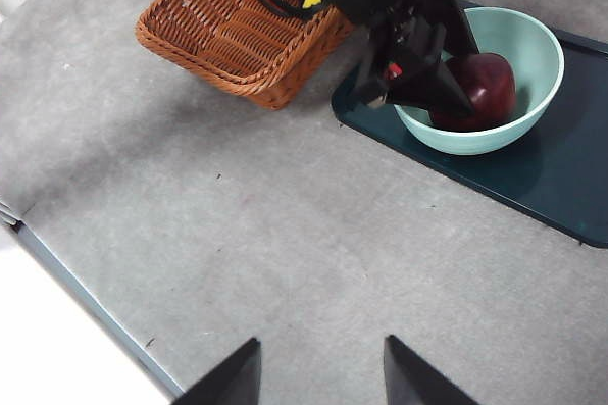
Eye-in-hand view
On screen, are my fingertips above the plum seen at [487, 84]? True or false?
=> false
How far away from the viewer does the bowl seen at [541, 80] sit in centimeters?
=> about 33.5 cm
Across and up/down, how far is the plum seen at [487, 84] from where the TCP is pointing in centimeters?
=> 11.4 cm right / 5.8 cm up
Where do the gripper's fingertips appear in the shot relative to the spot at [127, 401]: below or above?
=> above
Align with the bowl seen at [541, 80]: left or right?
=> right
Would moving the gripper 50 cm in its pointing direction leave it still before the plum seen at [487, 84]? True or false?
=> false
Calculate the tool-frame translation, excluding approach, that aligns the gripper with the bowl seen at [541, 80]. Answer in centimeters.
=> 16.0 cm right / 6.0 cm up
